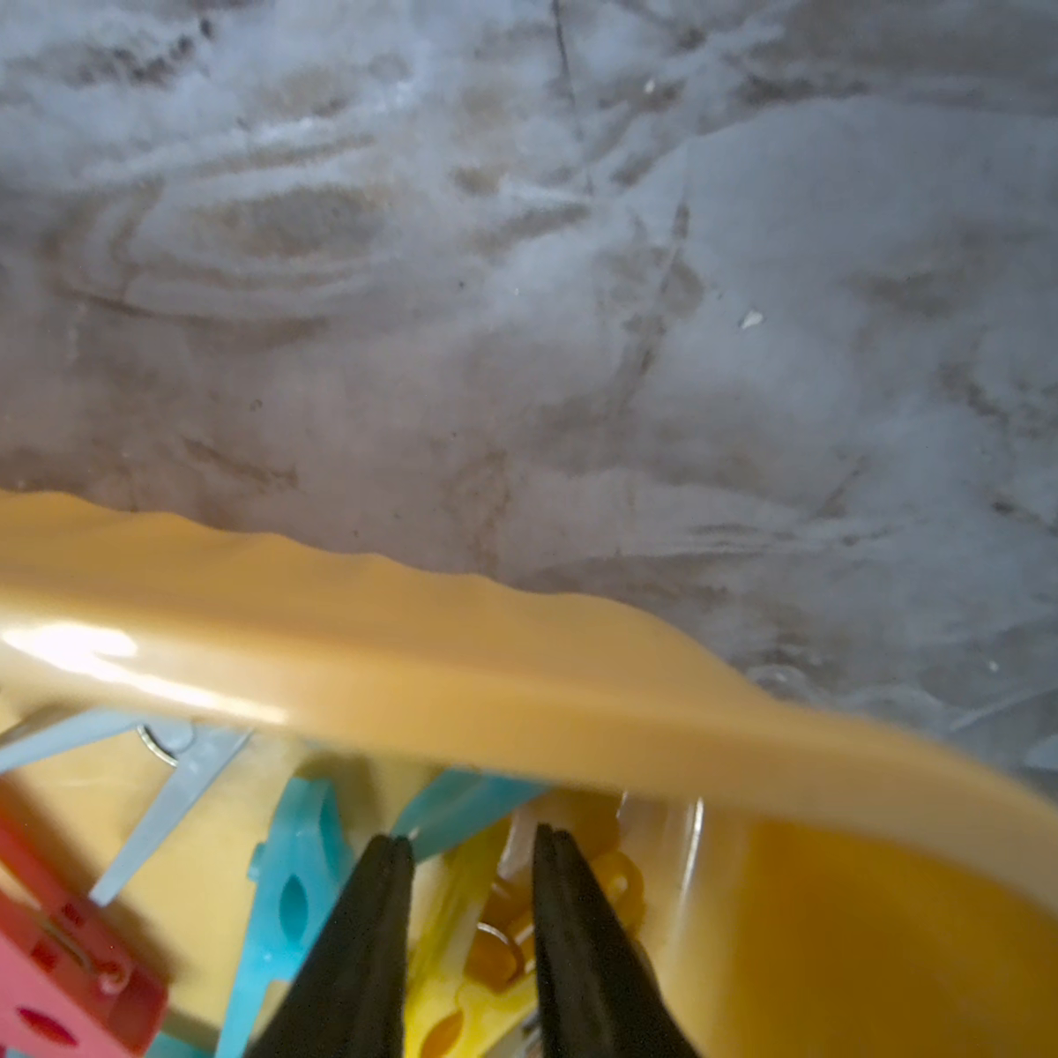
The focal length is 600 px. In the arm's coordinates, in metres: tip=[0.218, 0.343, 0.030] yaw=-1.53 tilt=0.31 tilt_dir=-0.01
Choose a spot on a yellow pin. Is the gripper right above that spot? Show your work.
Yellow pin: pixel (454, 923)
Going straight down, the gripper lands at: (478, 844)
Error right in the picture ≈ -0.004 m
Error up in the picture ≈ -0.012 m
Picture right, in the arm's axes = (cos(yaw), sin(yaw)) = (cos(-1.53), sin(-1.53)) = (0.041, -0.999)
Picture up, in the arm's axes = (-sin(yaw), cos(yaw)) = (0.999, 0.041)
Move = error right × picture right + error up × picture up = -0.004 × (0.041, -0.999) + (-0.012) × (0.999, 0.041) = (-0.012, 0.004) m
Target = tip + move = (0.218, 0.343) + (-0.012, 0.004) = (0.206, 0.347) m
Length of the move = √((-0.012)² + 0.004²) = 0.013 m
Lined up (within 0.02 m)? 0.013 < 0.02, so yes
